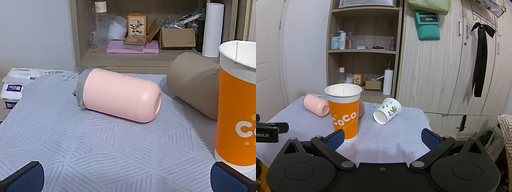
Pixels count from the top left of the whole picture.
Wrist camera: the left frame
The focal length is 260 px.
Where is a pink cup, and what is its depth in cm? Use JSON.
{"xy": [119, 96], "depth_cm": 32.6}
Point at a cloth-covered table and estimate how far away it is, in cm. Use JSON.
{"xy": [104, 153], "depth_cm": 28.0}
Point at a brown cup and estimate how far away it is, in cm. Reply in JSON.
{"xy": [195, 83], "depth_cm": 34.5}
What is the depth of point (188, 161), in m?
0.269
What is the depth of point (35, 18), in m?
1.005
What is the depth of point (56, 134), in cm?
30.7
